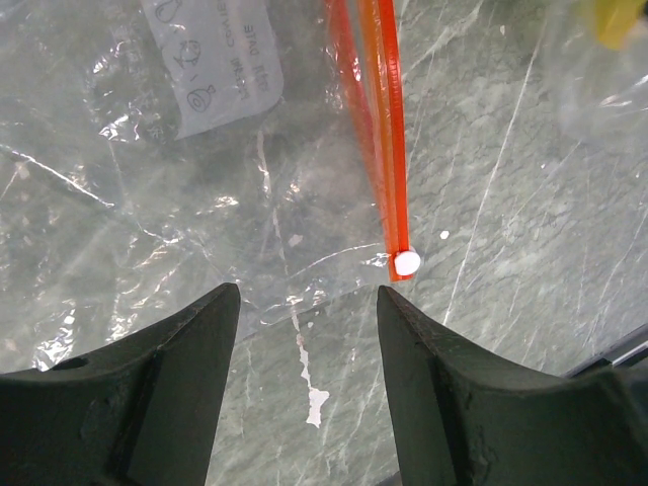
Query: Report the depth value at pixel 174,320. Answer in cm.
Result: ~11 centimeters
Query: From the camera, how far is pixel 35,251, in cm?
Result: ~17 centimeters
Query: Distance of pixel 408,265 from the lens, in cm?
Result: ~22 centimeters
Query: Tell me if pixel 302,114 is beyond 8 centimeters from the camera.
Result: yes
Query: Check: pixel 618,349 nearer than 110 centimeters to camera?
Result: yes
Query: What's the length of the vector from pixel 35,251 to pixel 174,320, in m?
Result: ~0.11 meters
